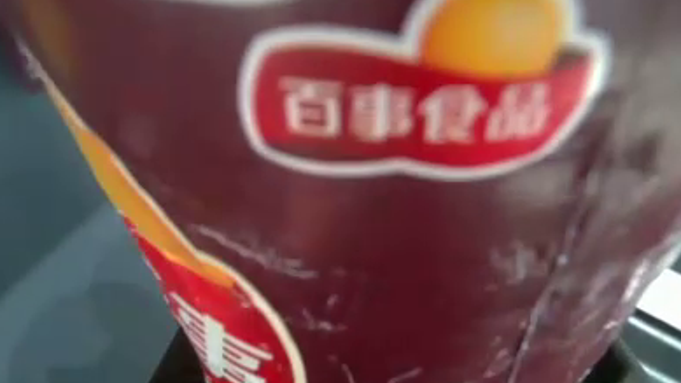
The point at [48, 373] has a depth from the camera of 24 cm.
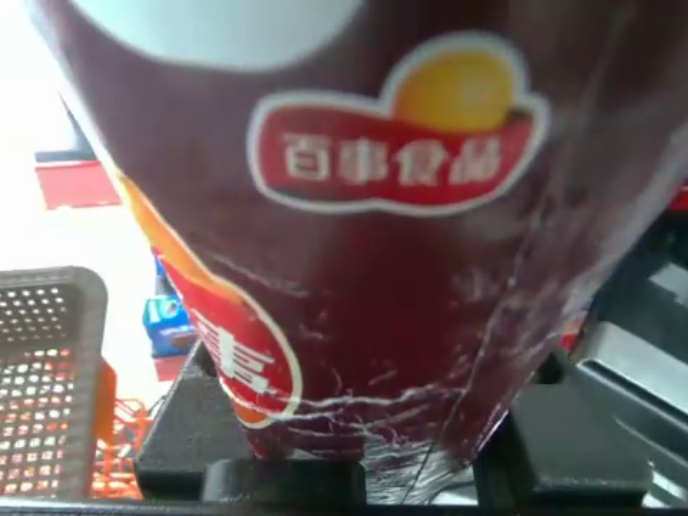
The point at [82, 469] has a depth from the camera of 29 cm.
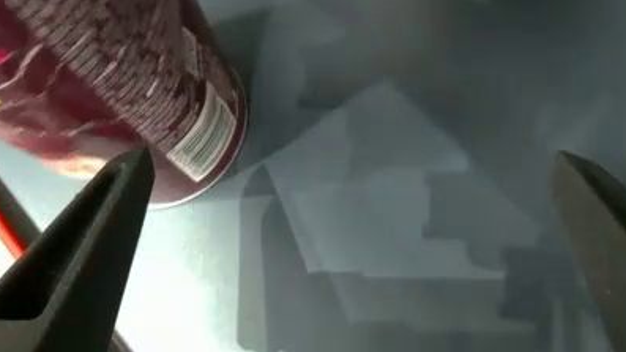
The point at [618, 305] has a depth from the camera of 9 cm.
